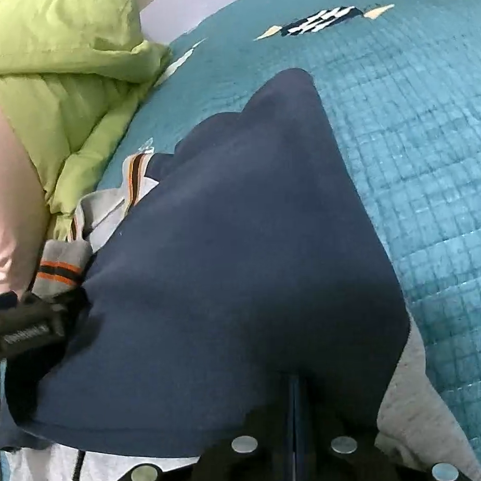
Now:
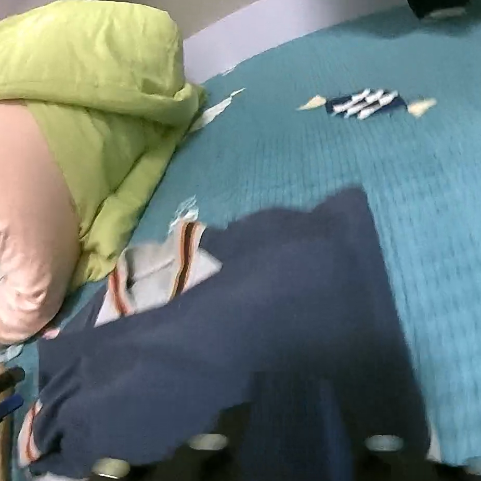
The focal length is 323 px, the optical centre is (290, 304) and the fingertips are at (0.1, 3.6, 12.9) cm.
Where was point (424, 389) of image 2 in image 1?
[401, 275]
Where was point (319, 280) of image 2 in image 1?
[257, 165]
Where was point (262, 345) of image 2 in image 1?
[208, 251]
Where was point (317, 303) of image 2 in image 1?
[258, 189]
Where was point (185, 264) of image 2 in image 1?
[134, 196]
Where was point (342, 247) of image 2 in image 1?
[280, 125]
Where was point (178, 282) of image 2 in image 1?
[127, 213]
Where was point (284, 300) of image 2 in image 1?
[221, 193]
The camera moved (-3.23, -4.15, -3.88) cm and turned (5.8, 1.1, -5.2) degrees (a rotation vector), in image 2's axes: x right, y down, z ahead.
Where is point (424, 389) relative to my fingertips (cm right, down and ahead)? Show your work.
Same point in image 1: (401, 275)
Lens distortion: too large to triangulate
Depth by eye ~ 15.7 cm
Right of the camera ~ 7.1 cm
Down from the camera ~ 4.5 cm
From the fingertips = (right, down, depth) - fingertips = (7.1, 4.5, 15.7) - (0.1, 3.6, 12.9) = (7.0, 0.9, 2.8) cm
Between the fingers? no
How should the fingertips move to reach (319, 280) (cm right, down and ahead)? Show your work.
Same point in image 1: (257, 165)
Lens distortion: too large to triangulate
Depth by eye ~ 20.4 cm
Right of the camera = (x - centre x) * depth / focal length = (319 - 290) * 20.4 / 323 = 1.8 cm
Down from the camera = (y - centre y) * depth / focal length = (280 - 304) * 20.4 / 323 = -1.5 cm
From the fingertips = (right, down, depth) - fingertips = (1.8, -1.5, 20.4) - (0.1, 3.6, 12.9) = (1.7, -5.1, 7.5) cm
Between the fingers? no
